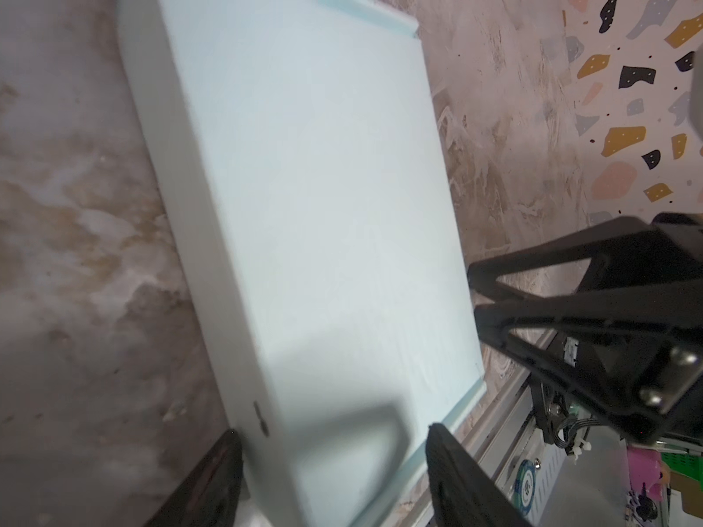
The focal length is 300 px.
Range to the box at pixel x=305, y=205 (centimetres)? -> 8.3 centimetres
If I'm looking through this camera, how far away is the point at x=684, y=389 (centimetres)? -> 11.7 centimetres
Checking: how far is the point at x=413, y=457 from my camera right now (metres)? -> 0.099 metres
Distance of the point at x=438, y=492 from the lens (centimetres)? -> 8.4 centimetres
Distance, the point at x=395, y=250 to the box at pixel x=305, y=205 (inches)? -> 1.5 inches
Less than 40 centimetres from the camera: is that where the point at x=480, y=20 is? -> Yep
